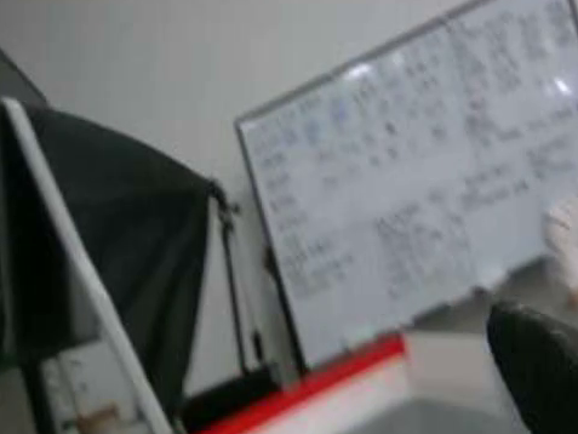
<question>At what distance from the camera does the point at (452, 241) appear?
[A] 3.7 meters
[B] 2.6 meters</question>
<answer>B</answer>
<question>At what distance from the camera does the point at (406, 243) appear?
[A] 0.6 meters
[B] 2.6 meters
[C] 5.6 meters
[D] 1.2 meters</question>
<answer>B</answer>
<question>At what distance from the camera does the point at (384, 84) appear?
[A] 5.8 meters
[B] 1.8 meters
[C] 3.9 meters
[D] 2.6 meters</question>
<answer>D</answer>
<question>At what distance from the camera does the point at (301, 266) appear?
[A] 4.7 meters
[B] 2.5 meters</question>
<answer>B</answer>
<question>At what distance from the camera does the point at (336, 165) appear?
[A] 1.3 meters
[B] 2.6 meters
[C] 5.1 meters</question>
<answer>B</answer>
